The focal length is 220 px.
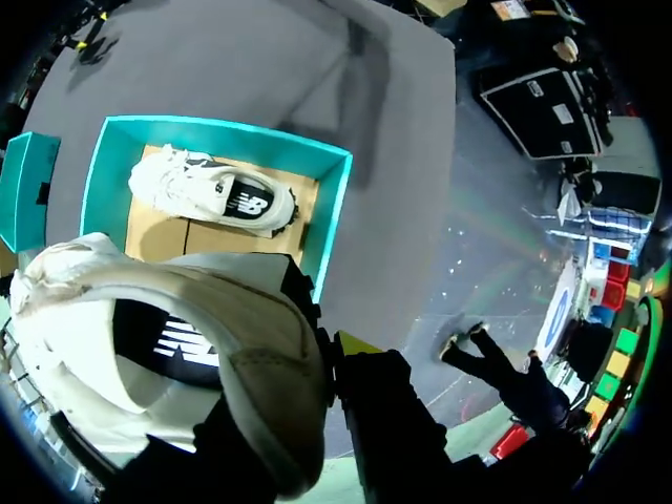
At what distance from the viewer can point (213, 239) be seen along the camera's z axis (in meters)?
0.34

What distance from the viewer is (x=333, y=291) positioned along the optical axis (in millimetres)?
415

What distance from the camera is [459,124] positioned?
129.2cm

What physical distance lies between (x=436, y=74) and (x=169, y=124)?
0.61 meters

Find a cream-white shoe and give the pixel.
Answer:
[159,336]

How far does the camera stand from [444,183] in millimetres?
443

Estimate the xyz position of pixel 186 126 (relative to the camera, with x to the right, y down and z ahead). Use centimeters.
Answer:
(-17.6, -15.5, 20.2)

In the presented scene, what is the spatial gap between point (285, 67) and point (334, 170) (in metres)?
0.28

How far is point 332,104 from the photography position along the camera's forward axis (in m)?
0.36

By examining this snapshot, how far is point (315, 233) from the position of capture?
0.32 m

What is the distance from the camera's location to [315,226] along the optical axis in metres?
0.33

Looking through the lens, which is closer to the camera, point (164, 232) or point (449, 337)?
point (164, 232)

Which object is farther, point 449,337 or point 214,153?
point 449,337

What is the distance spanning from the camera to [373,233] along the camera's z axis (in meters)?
0.42

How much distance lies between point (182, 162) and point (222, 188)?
0.09 m

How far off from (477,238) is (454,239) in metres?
0.29

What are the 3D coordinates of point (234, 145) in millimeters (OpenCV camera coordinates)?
(-129, -146, 262)

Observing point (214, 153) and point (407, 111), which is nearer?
point (214, 153)
